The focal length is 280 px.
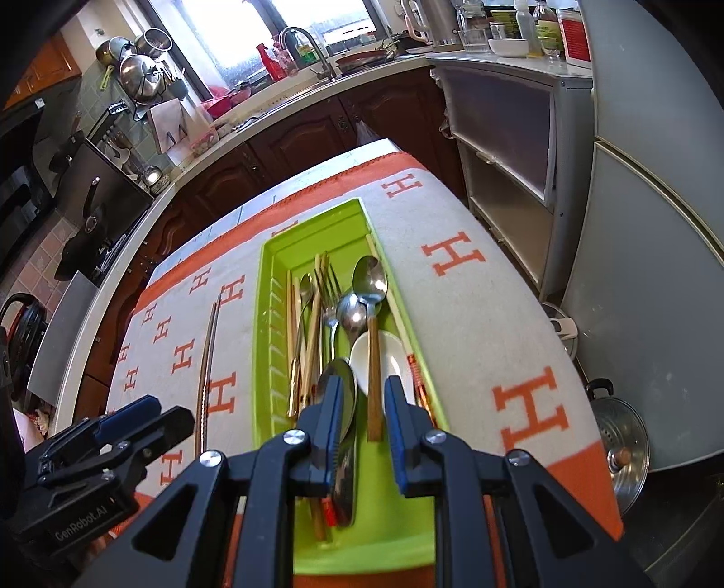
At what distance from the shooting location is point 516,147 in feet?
1.73

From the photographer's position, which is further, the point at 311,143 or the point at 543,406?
the point at 311,143

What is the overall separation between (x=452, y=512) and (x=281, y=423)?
0.16m

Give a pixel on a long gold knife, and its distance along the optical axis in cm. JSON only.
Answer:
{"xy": [209, 358], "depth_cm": 28.5}

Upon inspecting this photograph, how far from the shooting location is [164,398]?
282 mm

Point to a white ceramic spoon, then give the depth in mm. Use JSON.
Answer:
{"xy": [394, 358], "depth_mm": 190}

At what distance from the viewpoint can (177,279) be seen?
0.46m

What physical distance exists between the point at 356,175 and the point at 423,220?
7.11 inches

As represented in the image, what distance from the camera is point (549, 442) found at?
128 mm

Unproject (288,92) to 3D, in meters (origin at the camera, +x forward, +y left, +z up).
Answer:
(1.054, 0.387, 1.134)

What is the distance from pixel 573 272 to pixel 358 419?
675mm

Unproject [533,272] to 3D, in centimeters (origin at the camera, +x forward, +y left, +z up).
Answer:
(76.0, -54.5, 12.6)

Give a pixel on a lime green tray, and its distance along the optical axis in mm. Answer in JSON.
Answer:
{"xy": [267, 344], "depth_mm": 212}

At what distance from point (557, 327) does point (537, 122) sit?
20.84 inches

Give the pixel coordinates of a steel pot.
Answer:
(625, 462)

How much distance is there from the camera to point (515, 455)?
0.07 m

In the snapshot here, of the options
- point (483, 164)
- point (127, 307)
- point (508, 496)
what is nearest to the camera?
point (508, 496)

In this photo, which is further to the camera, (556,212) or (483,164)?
(483,164)

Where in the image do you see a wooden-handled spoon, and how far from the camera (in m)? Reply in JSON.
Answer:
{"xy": [372, 317], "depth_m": 0.207}

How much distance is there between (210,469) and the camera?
60 mm

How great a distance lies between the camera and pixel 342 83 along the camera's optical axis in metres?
0.71

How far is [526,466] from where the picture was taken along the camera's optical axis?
0.203 ft
